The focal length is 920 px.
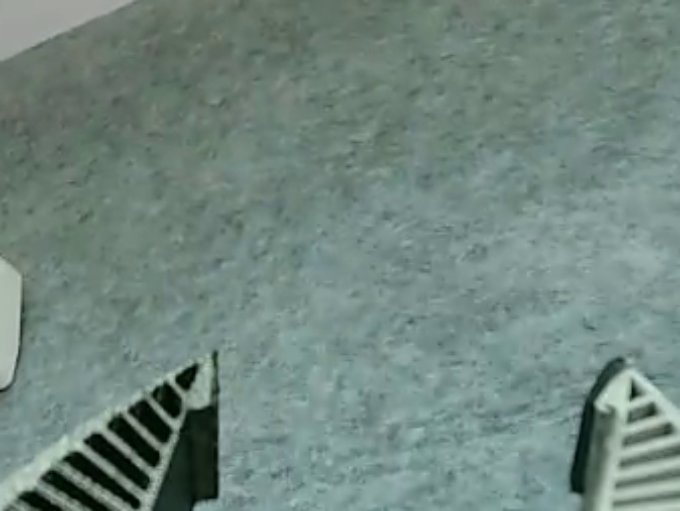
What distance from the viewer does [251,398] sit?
25.4 cm

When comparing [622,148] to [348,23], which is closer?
[622,148]

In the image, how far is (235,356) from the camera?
0.873 feet

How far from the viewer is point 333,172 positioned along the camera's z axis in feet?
0.99

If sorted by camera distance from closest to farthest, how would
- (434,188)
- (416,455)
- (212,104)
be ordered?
(416,455) < (434,188) < (212,104)

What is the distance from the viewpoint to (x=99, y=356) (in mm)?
285

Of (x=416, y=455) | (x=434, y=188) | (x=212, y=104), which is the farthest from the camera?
(x=212, y=104)

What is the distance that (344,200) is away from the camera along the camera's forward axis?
0.29m

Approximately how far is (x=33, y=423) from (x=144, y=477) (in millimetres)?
189

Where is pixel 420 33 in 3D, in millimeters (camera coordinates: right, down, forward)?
(29, -81, 336)

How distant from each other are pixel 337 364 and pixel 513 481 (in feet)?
0.19

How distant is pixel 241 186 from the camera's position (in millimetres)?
312

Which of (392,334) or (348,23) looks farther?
(348,23)

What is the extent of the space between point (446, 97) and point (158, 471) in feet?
0.73

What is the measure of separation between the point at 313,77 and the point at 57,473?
10.20 inches

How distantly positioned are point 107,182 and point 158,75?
0.06m

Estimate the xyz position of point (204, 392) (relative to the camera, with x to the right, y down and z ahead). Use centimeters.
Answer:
(-1.8, 1.8, 12.1)

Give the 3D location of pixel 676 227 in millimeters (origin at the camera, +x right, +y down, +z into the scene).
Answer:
(85, -7, 244)

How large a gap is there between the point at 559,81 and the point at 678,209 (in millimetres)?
65

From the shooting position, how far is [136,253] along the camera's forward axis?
1.017ft

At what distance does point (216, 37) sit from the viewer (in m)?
0.38

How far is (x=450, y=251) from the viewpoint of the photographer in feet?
0.87
